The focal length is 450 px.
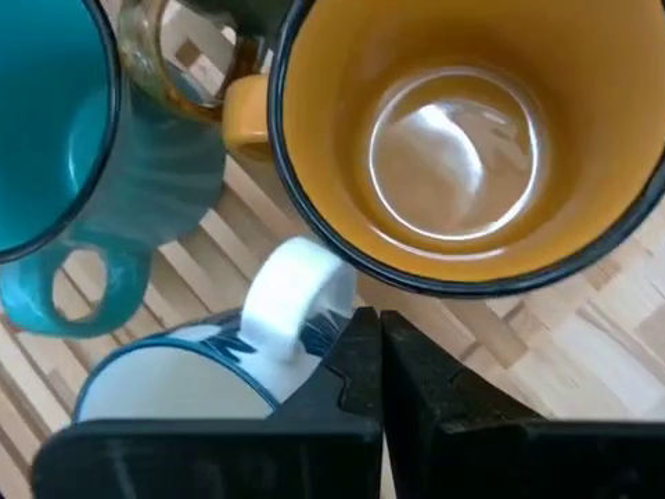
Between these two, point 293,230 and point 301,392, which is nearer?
point 301,392

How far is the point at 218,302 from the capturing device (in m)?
0.242

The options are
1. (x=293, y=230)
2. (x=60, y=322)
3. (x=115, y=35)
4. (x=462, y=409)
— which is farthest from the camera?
(x=293, y=230)

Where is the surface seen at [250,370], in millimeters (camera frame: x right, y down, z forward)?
(-20, 30, 111)

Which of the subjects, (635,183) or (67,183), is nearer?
(635,183)

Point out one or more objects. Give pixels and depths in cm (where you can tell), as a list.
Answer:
- yellow mug (477, 139)
- teal-blue mug (0, 125): 19.6 cm

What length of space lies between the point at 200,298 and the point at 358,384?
0.193 meters

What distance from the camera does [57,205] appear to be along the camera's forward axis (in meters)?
0.222

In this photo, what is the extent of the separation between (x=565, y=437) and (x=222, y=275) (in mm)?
221

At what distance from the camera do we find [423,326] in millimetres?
219

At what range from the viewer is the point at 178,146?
17.6 centimetres

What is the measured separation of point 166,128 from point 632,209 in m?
0.149

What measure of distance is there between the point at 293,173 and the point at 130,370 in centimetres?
7.0

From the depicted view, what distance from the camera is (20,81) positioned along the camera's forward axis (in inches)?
7.57

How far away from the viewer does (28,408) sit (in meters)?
0.264

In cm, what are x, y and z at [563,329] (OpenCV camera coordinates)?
(18.6, 6.4, 35.9)

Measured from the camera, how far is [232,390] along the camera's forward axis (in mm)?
111

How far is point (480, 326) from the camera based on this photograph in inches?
8.36
